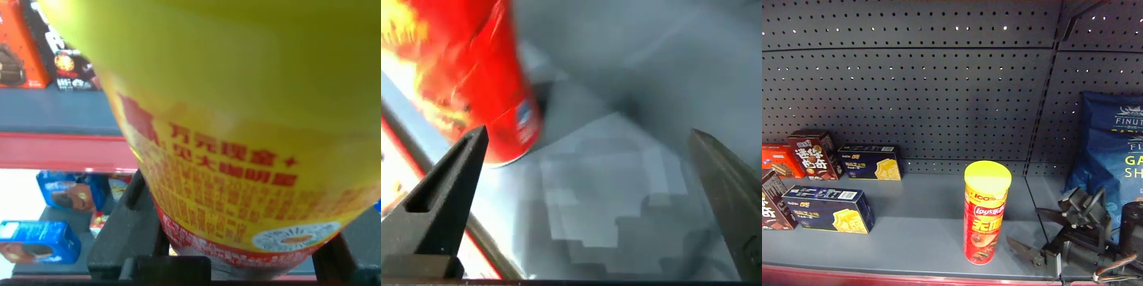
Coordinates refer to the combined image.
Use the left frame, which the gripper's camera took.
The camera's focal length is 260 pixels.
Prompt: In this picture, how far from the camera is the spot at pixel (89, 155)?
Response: 28.8 cm

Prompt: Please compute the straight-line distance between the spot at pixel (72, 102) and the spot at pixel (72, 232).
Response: 37.2 cm

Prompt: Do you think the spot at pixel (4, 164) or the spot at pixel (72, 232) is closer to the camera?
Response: the spot at pixel (4, 164)

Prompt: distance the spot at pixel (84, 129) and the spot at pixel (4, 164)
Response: 9.5 cm

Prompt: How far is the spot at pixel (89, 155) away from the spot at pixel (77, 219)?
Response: 41.0 cm

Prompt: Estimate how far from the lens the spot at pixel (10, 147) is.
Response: 28.7 cm

